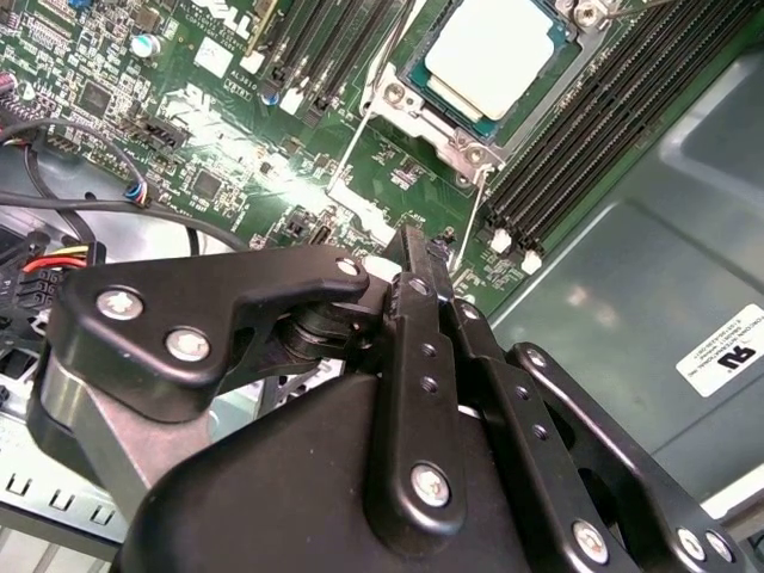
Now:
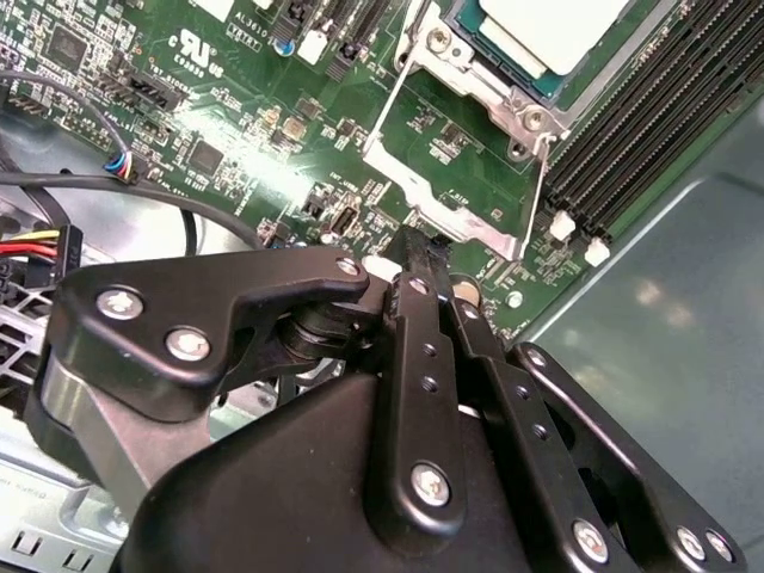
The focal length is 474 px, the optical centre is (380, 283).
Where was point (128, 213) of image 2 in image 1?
[143, 230]
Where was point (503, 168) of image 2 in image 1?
[453, 193]
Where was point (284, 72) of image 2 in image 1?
[270, 117]
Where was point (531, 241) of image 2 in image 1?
[480, 252]
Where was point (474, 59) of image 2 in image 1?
[424, 107]
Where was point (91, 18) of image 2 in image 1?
[115, 75]
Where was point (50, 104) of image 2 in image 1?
[80, 142]
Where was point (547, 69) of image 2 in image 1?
[483, 115]
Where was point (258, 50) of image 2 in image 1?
[249, 100]
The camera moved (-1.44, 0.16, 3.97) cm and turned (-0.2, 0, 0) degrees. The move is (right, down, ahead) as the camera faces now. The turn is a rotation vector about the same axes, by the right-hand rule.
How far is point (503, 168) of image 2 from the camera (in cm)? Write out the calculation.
Same point in image 1: (453, 193)
Lens distortion: small
Corrected for the turn = (453, 193) rotated by (0.2, 0, 0) degrees = (453, 191)
Disparity in x = 453 − 503 = -50 px
Pixels from centre = 453 − 380 = 73 px
Depth = (focal length × move right − pixels from centre × move ahead) ÷ disparity = (474 × (-1.44) − 73 × 3.97) ÷ (-50) = (-682.56 − 289.81) ÷ (-50) = -972.37 ÷ (-50) = 19.4 cm
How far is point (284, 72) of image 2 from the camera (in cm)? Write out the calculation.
Same point in image 1: (270, 117)
Lens distortion: small
Corrected for the turn = (270, 117) rotated by (0.2, 0, 0) degrees = (270, 115)
Disparity in y = 115 − 72 = 43 px
Pixels from centre = 115 − 283 = -168 px
Depth = (focal length × move down − pixels from centre × move ahead) ÷ disparity = (474 × 0.16 − (-168) × 3.97) ÷ 43 = (75.84 − (-666.96)) ÷ 43 = 742.8 ÷ 43 = 17.3 cm
